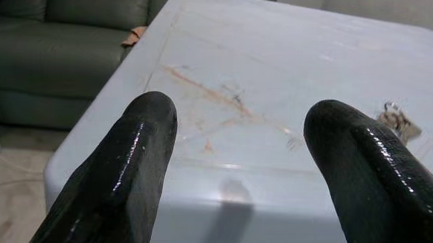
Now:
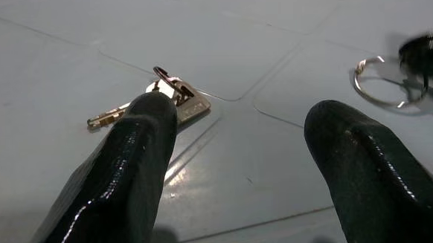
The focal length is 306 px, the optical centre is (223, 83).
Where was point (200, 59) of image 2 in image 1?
[399, 106]
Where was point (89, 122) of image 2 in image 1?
hidden
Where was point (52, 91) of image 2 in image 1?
hidden
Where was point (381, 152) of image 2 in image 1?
on the gripper
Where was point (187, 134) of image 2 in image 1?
[421, 142]
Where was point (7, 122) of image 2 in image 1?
hidden
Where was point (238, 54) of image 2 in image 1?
[422, 108]
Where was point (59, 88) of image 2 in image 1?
hidden
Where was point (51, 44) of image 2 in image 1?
[303, 81]
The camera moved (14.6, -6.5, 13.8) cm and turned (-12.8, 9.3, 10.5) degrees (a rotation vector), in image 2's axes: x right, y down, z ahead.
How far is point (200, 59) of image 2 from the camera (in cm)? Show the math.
Match in image 1: (399, 106)
Lens distortion: small
Without the rotation = (399, 106) rotated by (12.8, -9.3, -10.5) degrees = (336, 12)
Shift in x = 336 - 200 = 136 px
Pixels from centre = 336 - 223 = 113 px
Depth = (focal length × move right - pixels from centre × move ahead) / shift = (306 × 14.6 - 113 × 13.8) / 136 = (4467.6 - 1559.4) / 136 = 2908.2 / 136 = 21.4 cm
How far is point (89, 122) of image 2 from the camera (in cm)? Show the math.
Match in image 1: hidden, so can't triangulate
Depth by eye ≈ 15.0 cm
